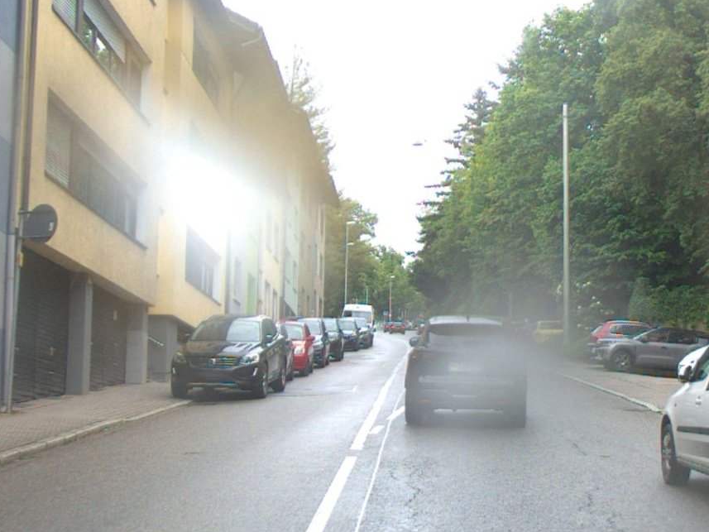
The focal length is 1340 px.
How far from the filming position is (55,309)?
25.7m

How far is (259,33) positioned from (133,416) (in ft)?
79.5

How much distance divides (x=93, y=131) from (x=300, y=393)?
22.4ft

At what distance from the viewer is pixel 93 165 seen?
27.4m

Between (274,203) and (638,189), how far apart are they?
15.4 m

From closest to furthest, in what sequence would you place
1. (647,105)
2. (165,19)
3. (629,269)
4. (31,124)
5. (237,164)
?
(31,124) → (165,19) → (237,164) → (647,105) → (629,269)

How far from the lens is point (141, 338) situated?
1247 inches

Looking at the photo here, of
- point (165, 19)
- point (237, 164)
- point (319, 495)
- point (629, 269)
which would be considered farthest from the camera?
point (629, 269)

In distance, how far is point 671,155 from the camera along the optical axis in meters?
60.3

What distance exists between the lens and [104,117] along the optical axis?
88.7 feet

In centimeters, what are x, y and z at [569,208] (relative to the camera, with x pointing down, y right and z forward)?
(-237, 929, 5720)

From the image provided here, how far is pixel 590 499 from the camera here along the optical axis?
11481 millimetres

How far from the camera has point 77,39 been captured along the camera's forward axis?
24991 mm

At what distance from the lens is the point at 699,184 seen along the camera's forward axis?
174 feet

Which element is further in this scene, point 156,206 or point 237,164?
point 237,164

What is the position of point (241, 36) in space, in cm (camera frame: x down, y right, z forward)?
(-734, -375, 4573)

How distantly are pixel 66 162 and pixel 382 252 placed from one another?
8.55m

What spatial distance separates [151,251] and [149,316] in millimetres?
1576

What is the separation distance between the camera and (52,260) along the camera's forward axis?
82.1ft

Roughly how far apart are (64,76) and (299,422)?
7951 millimetres

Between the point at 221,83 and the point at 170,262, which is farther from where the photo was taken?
the point at 221,83

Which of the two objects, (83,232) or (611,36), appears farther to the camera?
(611,36)

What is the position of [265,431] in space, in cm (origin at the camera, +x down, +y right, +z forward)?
(220, -123, 1868)
